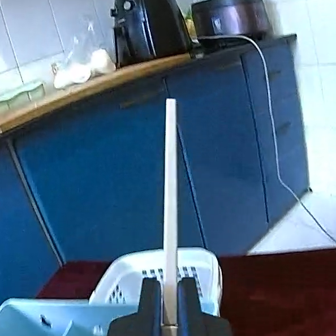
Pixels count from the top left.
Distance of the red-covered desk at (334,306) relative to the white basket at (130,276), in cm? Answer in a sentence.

The distance is about 24.1 cm.

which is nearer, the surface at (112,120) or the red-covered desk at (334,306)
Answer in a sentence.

The red-covered desk at (334,306) is closer to the camera.

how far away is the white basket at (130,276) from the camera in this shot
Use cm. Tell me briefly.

Approximately 39.0 cm.

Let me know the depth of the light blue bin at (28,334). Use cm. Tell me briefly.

Estimated at 27.3 cm.

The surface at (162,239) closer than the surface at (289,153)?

Yep

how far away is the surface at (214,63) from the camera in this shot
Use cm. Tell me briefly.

Approximately 108.6 cm.

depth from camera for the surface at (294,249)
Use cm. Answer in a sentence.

The camera is 130.5 cm from the surface at (294,249).

